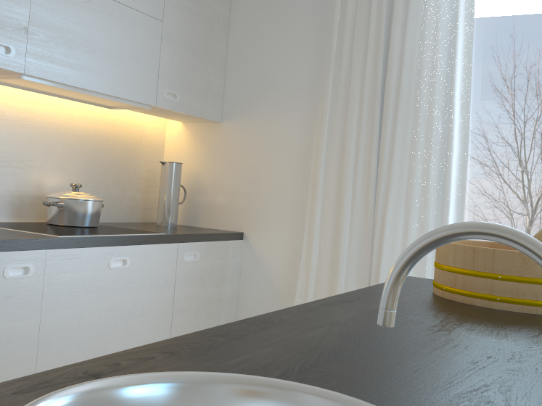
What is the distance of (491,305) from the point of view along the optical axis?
152cm

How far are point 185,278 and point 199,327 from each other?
11.6 inches

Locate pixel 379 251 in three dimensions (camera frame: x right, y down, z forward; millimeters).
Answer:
(502, 223, 3039)

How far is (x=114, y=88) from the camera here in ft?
9.19

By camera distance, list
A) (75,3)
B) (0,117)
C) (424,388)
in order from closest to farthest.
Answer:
(424,388) < (75,3) < (0,117)

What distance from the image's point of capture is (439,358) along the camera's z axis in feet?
3.20

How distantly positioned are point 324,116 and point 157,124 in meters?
1.05

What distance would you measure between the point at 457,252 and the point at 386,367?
757mm

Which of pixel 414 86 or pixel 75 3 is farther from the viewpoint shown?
pixel 414 86

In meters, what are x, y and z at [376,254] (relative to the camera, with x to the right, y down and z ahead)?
(0.49, 0.24, 3.04)

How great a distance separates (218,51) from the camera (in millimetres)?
3517

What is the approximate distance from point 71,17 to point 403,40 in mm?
1522

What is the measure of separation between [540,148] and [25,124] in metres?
2.32

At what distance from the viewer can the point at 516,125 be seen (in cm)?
297

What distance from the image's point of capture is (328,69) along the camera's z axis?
10.6ft

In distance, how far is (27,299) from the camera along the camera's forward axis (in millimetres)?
2220

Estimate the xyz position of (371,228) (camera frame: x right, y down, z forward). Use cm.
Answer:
(48, 12, 309)

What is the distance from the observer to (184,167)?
3.71m

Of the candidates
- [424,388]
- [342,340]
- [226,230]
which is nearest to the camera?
[424,388]

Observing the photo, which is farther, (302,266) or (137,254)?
(302,266)

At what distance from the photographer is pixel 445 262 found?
1628mm

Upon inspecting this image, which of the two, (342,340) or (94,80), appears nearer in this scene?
(342,340)

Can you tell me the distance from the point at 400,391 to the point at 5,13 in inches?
81.2
